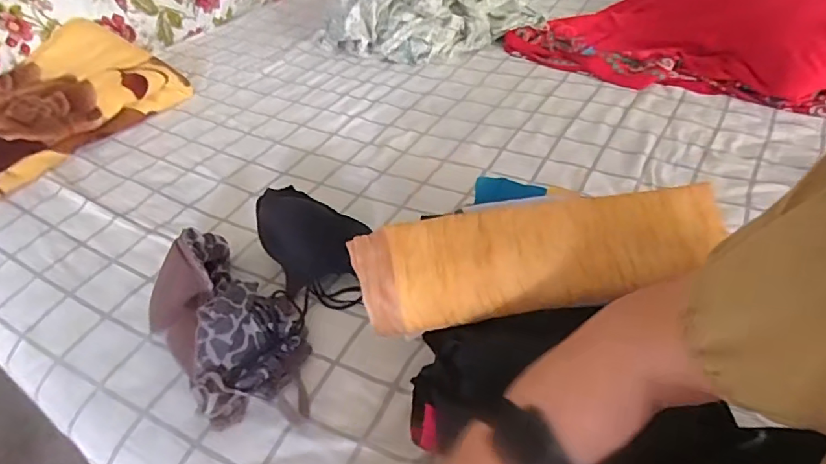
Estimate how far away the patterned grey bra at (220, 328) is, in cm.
55.2
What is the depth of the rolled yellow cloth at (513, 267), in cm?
41.7
